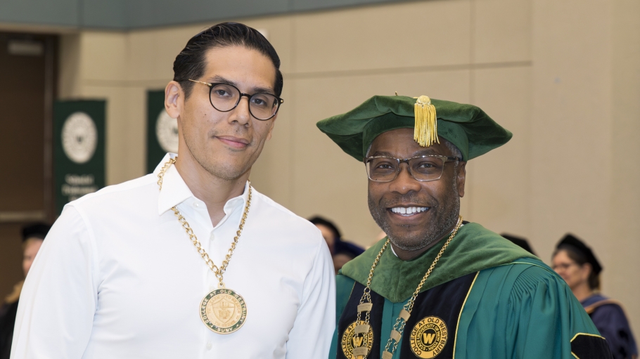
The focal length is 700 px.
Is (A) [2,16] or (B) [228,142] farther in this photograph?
(A) [2,16]

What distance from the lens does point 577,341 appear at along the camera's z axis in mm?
2072

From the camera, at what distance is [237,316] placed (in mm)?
2176

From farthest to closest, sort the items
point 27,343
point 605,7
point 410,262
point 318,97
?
1. point 318,97
2. point 605,7
3. point 410,262
4. point 27,343

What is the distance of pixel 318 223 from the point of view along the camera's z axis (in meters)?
6.16

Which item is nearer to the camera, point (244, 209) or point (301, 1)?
point (244, 209)

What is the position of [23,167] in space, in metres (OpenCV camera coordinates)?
(-4.04, -0.16, 9.59)

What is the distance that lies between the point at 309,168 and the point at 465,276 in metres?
5.40

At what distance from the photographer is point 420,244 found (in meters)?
2.42

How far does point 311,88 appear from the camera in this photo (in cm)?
761

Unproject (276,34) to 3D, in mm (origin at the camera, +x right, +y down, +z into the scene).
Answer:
(-480, -1608, 7809)

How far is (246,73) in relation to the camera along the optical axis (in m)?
2.23

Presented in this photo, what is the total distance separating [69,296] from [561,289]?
1.46 metres

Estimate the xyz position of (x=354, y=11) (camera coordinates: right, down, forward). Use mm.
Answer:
(352, -1733, 7254)

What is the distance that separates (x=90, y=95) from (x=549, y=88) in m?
5.75

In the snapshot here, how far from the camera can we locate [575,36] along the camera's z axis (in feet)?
19.2

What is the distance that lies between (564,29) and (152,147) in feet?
14.4

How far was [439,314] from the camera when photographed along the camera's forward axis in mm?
2258

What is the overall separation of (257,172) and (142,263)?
5989 mm

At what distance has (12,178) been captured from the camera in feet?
31.3

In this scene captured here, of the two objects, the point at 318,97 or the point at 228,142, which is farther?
the point at 318,97

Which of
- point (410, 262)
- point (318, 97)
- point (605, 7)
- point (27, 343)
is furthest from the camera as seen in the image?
point (318, 97)

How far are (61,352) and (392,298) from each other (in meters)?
1.07
